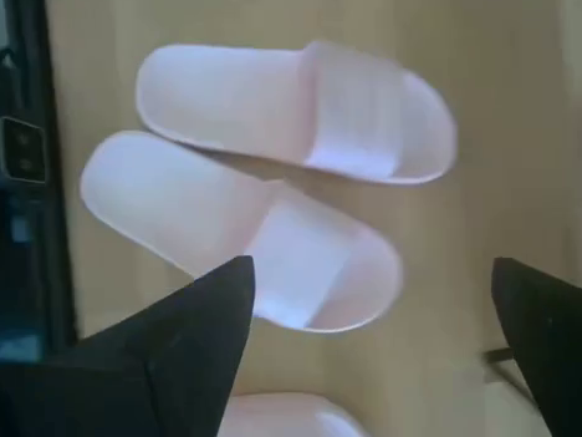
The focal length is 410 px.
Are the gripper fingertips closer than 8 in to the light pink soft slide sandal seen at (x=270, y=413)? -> no
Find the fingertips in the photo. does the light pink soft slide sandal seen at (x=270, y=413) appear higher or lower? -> lower
